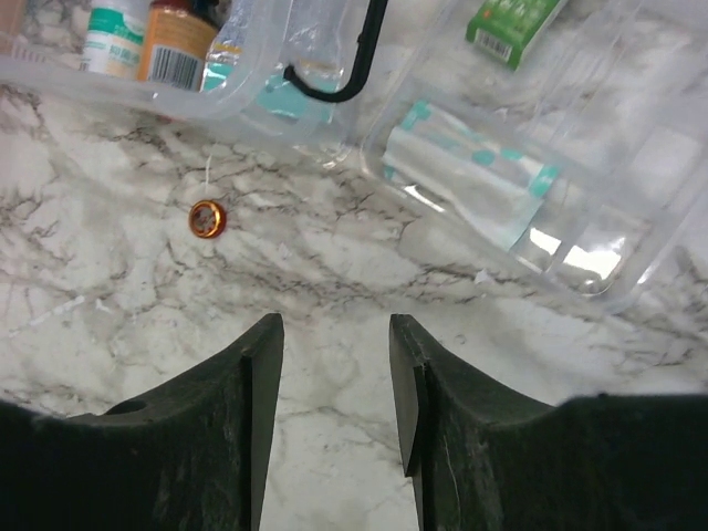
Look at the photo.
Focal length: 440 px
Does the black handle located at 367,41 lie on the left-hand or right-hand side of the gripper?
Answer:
right
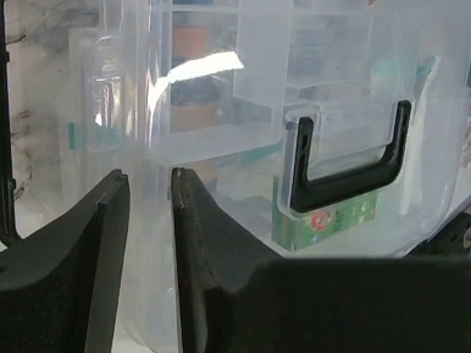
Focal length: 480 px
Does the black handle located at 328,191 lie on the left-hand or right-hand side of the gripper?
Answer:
right
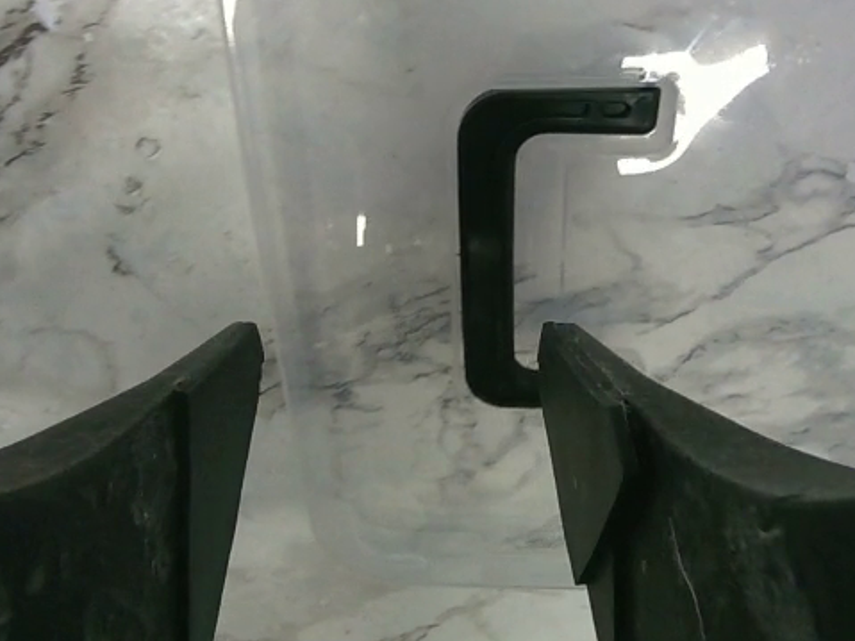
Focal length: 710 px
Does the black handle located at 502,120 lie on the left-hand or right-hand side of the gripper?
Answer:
right
